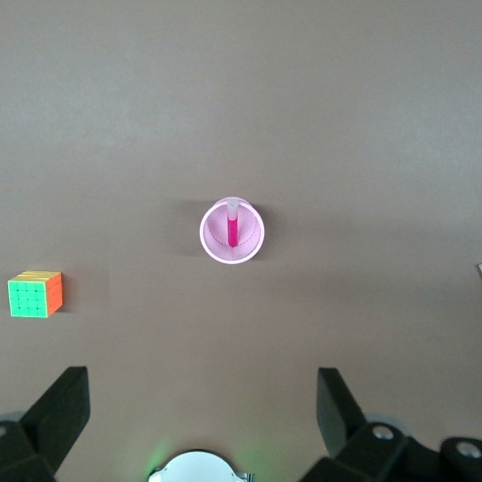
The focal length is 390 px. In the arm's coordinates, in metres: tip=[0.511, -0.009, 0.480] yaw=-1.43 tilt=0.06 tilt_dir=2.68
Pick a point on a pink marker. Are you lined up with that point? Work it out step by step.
Pink marker: pixel (232, 203)
Spot straight below the gripper: (230, 244)
Offset right in the picture: about 0.006 m
Offset up in the picture: about 0.069 m
Picture right, in the arm's axes = (cos(yaw), sin(yaw)) = (cos(-1.43), sin(-1.43)) = (0.140, -0.990)
Picture up, in the arm's axes = (-sin(yaw), cos(yaw)) = (0.990, 0.140)
Move = offset right * picture right + offset up * picture up = 0.006 * (0.140, -0.990) + 0.069 * (0.990, 0.140) = (0.069, 0.004) m
Target = tip + move = (0.511, -0.009) + (0.069, 0.004) = (0.580, -0.005) m
Length of the move = sqrt(0.069^2 + 0.004^2) = 0.069 m
Lined up (within 0.02 m)? 0.069 >= 0.02, so no
